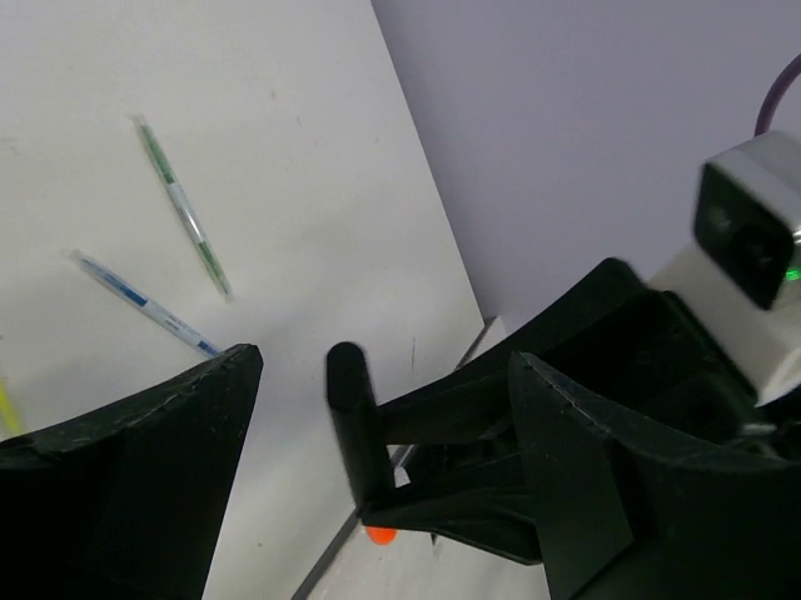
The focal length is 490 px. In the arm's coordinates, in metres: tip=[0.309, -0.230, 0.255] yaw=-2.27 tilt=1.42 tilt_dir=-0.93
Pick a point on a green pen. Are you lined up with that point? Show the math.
Green pen: at (173, 188)
Going straight down, the gripper lands at: (39, 429)
Error right in the image: about 0.038 m
Error up in the image: about 0.186 m
Image right, in the arm's axes = (cos(yaw), sin(yaw)) = (cos(-2.27), sin(-2.27)) = (-0.644, -0.765)
Image up, in the arm's axes = (-sin(yaw), cos(yaw)) = (0.765, -0.644)
Move = error right * image right + error up * image up = 0.038 * (-0.644, -0.765) + 0.186 * (0.765, -0.644) = (0.118, -0.149) m
Target = tip + move = (0.309, -0.230) + (0.118, -0.149) = (0.427, -0.379) m
Distance to move = sqrt(0.118^2 + (-0.149)^2) = 0.190 m
Lined up (within 0.02 m)? 0.190 >= 0.02, so no
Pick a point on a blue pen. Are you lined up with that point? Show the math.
Blue pen: at (113, 281)
Going straight down, the gripper lands at: (39, 429)
Error right in the image: about 0.016 m
Error up in the image: about 0.098 m
Image right, in the arm's axes = (cos(yaw), sin(yaw)) = (cos(-2.27), sin(-2.27)) = (-0.644, -0.765)
Image up, in the arm's axes = (-sin(yaw), cos(yaw)) = (0.765, -0.644)
Move = error right * image right + error up * image up = 0.016 * (-0.644, -0.765) + 0.098 * (0.765, -0.644) = (0.065, -0.075) m
Target = tip + move = (0.309, -0.230) + (0.065, -0.075) = (0.374, -0.305) m
Distance to move = sqrt(0.065^2 + (-0.075)^2) = 0.099 m
Lined up (within 0.02 m)? 0.099 >= 0.02, so no
